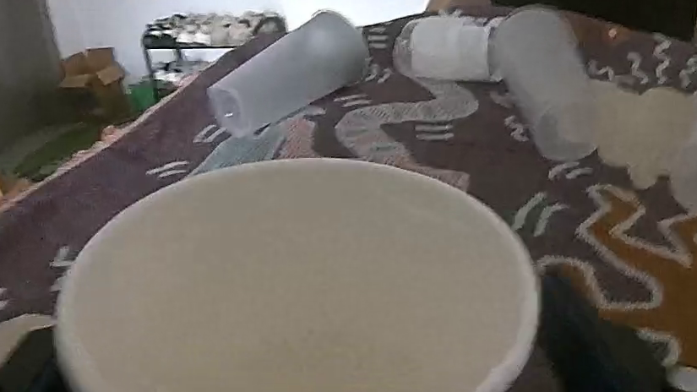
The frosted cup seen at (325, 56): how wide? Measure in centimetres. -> 7.0
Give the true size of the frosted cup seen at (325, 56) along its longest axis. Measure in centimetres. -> 16.9
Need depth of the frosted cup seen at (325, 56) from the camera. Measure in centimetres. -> 51.4
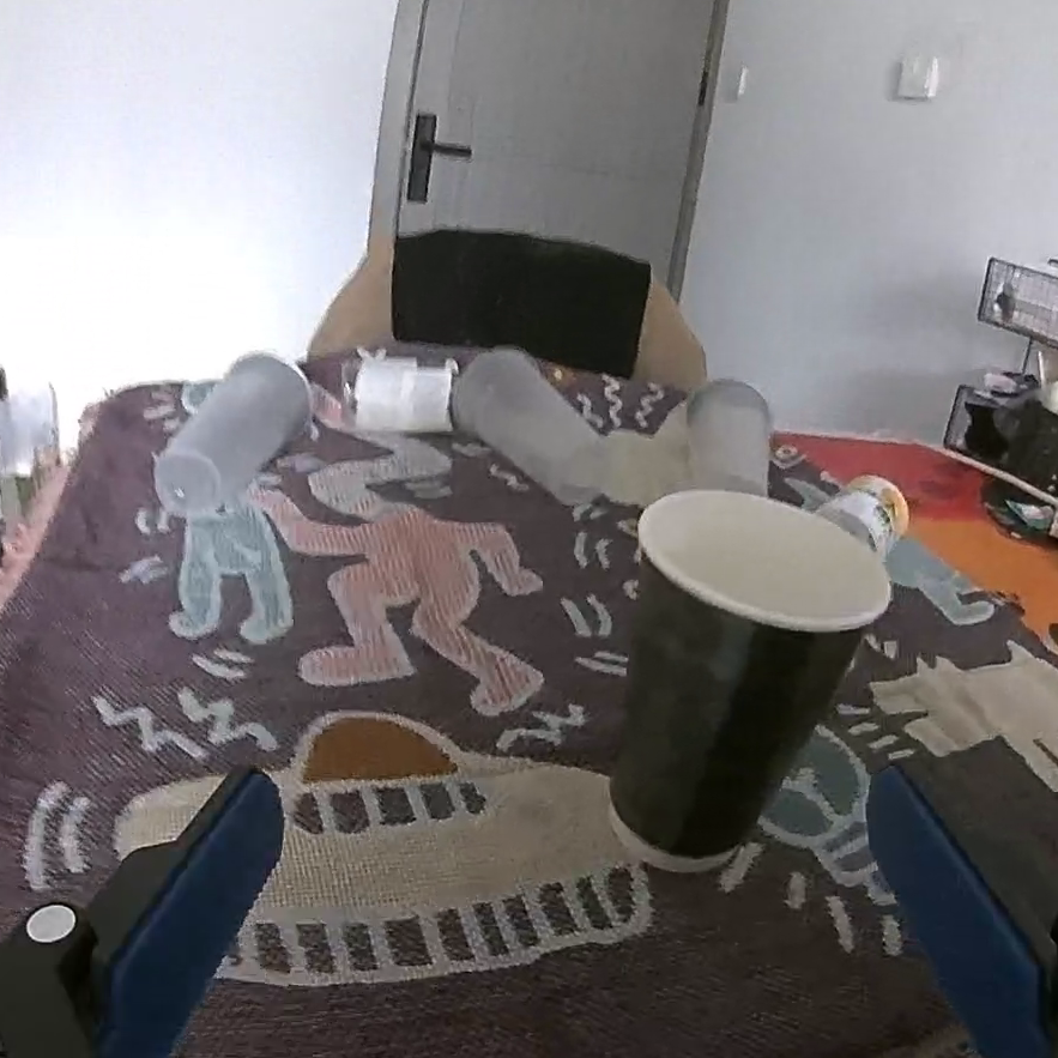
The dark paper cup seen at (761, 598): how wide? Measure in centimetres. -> 6.8
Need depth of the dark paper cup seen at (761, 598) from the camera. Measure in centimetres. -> 21.7
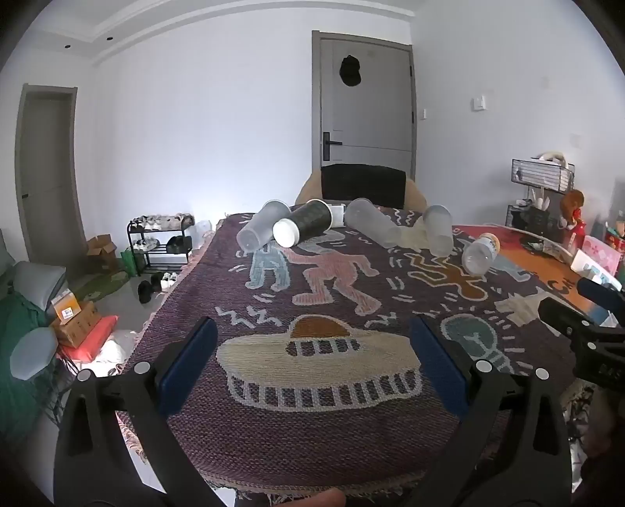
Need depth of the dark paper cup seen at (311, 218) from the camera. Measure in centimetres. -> 53.3
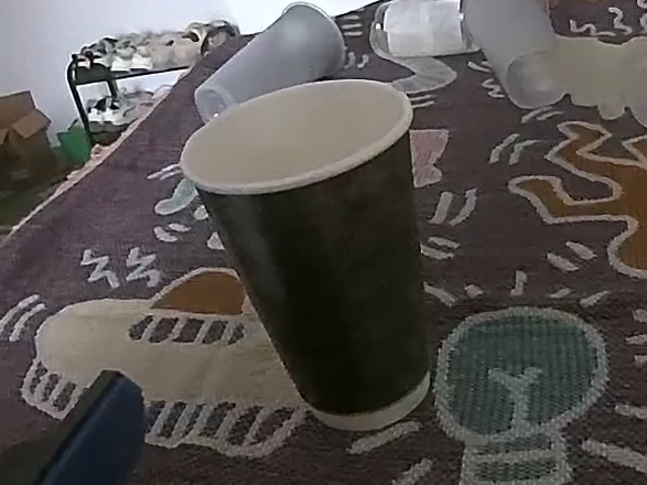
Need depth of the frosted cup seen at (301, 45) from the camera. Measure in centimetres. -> 67.2
